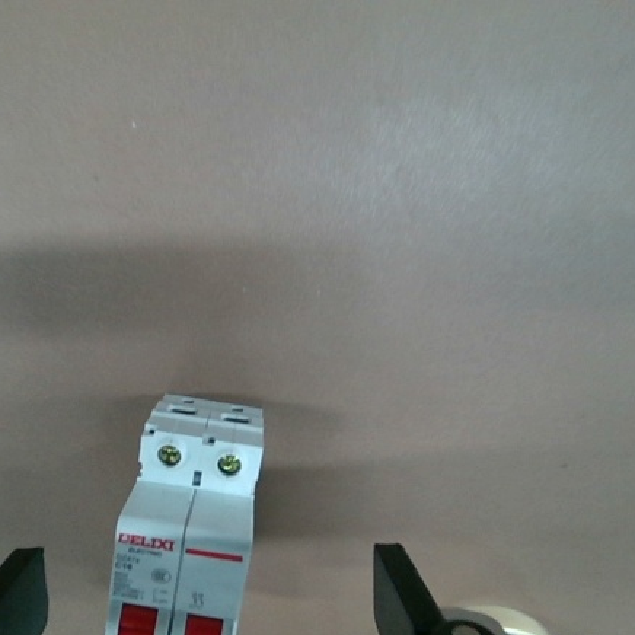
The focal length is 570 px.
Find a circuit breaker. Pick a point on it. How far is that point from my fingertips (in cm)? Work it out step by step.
Where the fingertips would meet: pixel (209, 557), depth ~ 16.4 cm
Circuit breaker: pixel (182, 545), depth ~ 14.9 cm
Forward = object depth - fingertip depth = 14.9 - 16.4 = -1.5 cm
Right of the fingertips ~ -0.6 cm
Down from the fingertips ~ -0.9 cm
Straight-line distance = sqrt(forward**2 + right**2 + down**2) = sqrt((-1.5)**2 + (-0.6)**2 + (-0.9)**2) = 1.8 cm
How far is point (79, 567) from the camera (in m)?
0.222
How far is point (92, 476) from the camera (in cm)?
21.3
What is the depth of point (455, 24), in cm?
17.5
